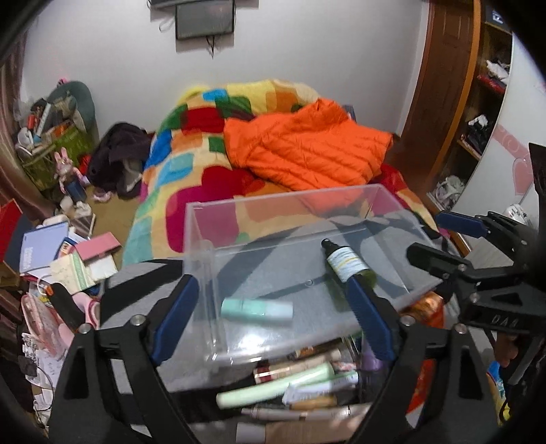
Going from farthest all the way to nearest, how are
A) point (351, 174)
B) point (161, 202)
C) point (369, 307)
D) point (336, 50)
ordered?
1. point (336, 50)
2. point (351, 174)
3. point (161, 202)
4. point (369, 307)

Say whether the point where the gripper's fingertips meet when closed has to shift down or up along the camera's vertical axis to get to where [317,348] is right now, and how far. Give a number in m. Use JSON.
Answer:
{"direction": "down", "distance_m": 0.079}

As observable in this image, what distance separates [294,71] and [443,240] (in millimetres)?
1666

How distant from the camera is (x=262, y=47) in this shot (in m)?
1.173

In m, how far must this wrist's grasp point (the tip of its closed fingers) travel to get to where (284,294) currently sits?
0.108

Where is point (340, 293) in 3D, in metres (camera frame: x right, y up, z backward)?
(0.079, -0.086, -0.229)

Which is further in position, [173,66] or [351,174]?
[173,66]

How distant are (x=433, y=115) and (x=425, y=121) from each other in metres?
0.138

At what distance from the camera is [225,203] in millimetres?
226

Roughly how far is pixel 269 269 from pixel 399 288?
0.176 meters

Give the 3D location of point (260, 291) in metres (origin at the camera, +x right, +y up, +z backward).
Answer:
(-0.015, -0.081, -0.229)

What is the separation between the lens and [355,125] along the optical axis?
610mm

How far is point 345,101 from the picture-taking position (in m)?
1.688

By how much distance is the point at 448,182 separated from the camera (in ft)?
3.802

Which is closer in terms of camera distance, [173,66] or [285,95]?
[285,95]

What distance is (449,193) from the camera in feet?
3.672

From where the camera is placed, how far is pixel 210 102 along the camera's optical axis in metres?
0.682

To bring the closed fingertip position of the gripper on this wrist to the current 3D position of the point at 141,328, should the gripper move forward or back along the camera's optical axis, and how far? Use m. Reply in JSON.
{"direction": "back", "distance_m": 0.072}

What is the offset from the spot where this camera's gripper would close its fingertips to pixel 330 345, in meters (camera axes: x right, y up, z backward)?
(0.054, -0.082, -0.036)

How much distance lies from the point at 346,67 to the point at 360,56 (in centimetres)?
20.1

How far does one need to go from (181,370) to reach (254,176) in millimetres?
459

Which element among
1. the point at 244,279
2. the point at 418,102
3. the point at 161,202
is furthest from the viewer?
the point at 418,102

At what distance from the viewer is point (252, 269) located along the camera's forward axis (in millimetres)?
250

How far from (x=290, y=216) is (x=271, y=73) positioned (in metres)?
1.591

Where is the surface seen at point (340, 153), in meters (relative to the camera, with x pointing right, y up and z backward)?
(0.174, 0.175, -0.505)

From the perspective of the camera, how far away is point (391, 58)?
4.416 ft

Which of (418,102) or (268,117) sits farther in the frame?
(418,102)
